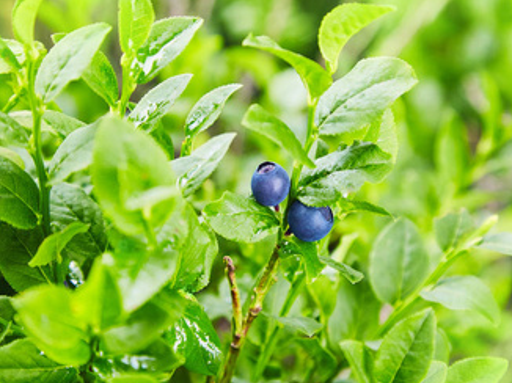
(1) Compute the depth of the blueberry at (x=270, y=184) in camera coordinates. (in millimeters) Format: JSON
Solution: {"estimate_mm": 144}
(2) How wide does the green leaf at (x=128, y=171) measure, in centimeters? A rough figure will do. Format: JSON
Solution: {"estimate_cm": 1}
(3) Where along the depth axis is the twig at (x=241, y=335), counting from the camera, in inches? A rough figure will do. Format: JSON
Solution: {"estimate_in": 6}
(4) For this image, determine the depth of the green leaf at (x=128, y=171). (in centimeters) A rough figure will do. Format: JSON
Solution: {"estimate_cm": 12}
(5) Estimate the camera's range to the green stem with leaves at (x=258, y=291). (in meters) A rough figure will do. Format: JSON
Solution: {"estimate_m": 0.15}
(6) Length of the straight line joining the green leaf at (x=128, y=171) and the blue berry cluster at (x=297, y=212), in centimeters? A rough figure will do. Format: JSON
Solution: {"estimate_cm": 3}
